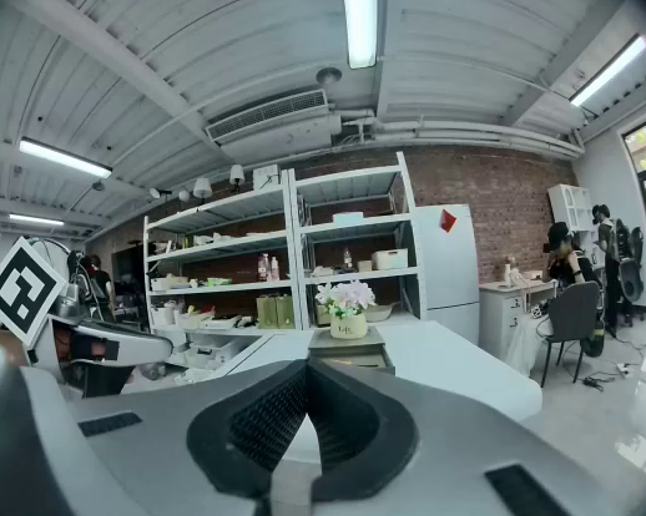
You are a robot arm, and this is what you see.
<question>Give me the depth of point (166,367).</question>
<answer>172.5 cm</answer>
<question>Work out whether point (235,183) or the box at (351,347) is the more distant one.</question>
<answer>point (235,183)</answer>
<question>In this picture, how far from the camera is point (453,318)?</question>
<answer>137.9 cm</answer>
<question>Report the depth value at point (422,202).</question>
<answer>207.2 cm</answer>
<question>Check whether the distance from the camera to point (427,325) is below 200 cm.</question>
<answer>yes</answer>
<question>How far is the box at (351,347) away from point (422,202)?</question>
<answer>209.1 cm</answer>
